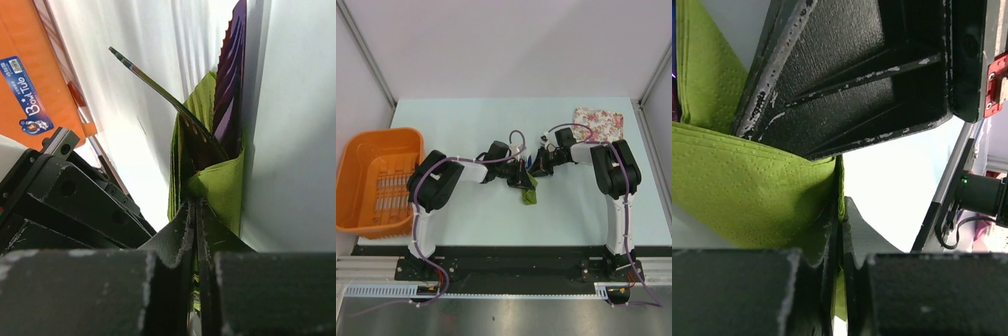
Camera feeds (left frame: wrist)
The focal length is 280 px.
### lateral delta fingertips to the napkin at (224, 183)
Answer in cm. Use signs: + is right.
1.1

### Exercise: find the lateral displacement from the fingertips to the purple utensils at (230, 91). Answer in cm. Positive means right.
1.1

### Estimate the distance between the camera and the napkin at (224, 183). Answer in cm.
11.2

